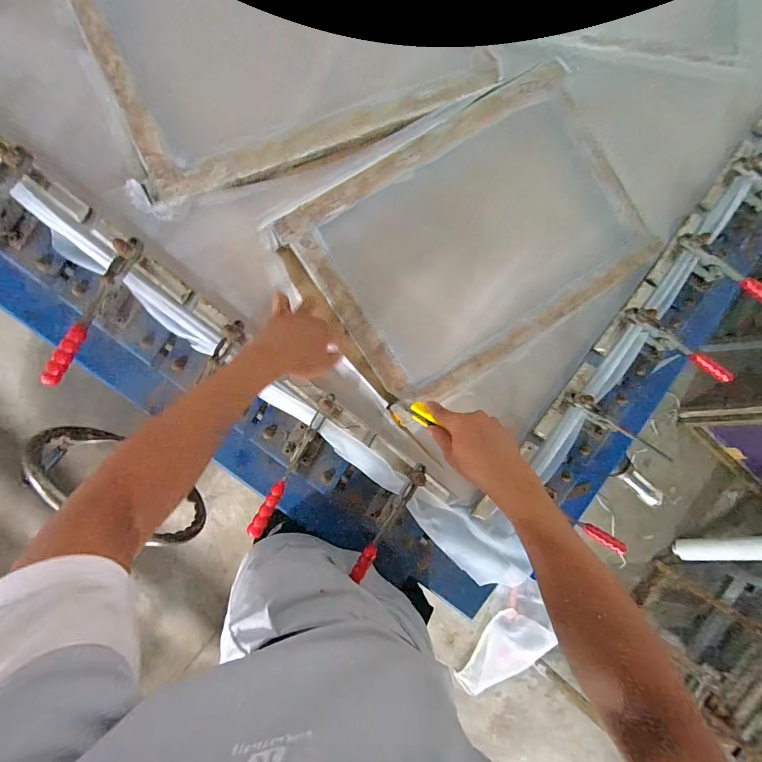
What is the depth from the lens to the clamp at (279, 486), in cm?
52.9
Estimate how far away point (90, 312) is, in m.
0.463
